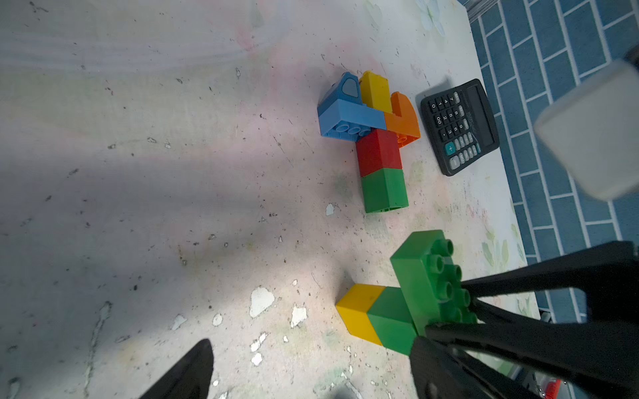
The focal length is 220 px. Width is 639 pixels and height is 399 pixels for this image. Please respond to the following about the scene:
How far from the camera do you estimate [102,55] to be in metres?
0.139

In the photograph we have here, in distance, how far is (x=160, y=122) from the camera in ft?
0.495

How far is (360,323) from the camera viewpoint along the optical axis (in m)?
0.183

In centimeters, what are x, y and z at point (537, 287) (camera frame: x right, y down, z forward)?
(11.7, 3.5, 11.5)

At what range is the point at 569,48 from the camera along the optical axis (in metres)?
0.459

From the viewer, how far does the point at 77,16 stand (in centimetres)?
13.5

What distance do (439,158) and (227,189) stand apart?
317 millimetres

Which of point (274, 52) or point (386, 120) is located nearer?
point (274, 52)

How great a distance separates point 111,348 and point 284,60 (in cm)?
24.2

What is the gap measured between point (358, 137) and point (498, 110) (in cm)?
54.8

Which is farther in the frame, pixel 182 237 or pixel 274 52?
pixel 274 52

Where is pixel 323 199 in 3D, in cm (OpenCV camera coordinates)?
(1.1, -1.3, 21.5)

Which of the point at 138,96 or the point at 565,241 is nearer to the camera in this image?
the point at 138,96

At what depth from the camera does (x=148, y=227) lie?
0.139 meters

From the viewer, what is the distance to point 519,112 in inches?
20.87

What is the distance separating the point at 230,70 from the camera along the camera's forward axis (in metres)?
0.183

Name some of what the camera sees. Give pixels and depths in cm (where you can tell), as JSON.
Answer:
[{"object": "worktop", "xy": [138, 207], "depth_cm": 13.7}, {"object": "white arm link", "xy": [588, 131]}]

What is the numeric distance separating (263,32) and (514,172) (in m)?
0.646
